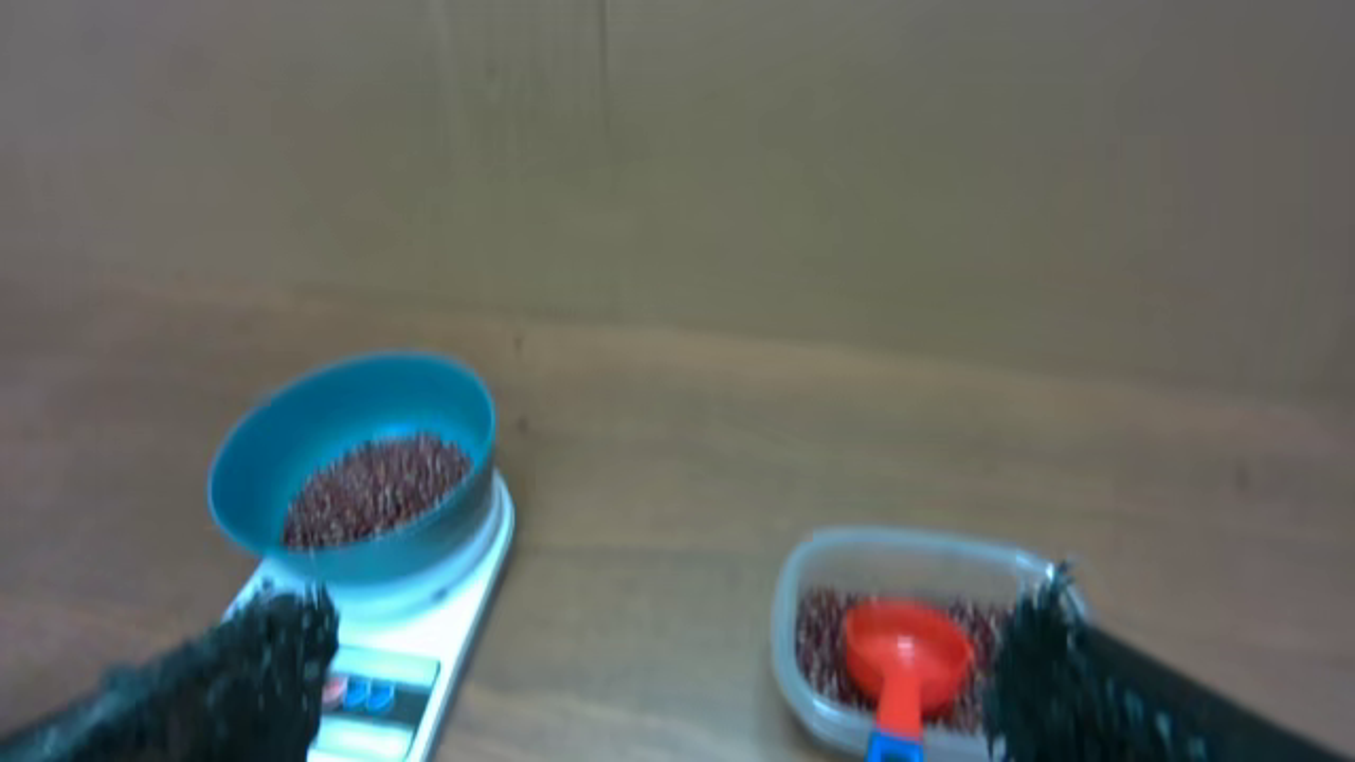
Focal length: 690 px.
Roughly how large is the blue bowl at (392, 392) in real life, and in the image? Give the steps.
True span: about 16.9 cm
Edges: (212, 467), (492, 467)
Span in the image = 492 - 212 = 280 px
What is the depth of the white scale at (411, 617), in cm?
39.7
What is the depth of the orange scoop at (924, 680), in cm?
33.2
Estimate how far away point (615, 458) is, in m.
0.539
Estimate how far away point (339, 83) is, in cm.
58.4
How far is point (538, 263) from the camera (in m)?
0.656
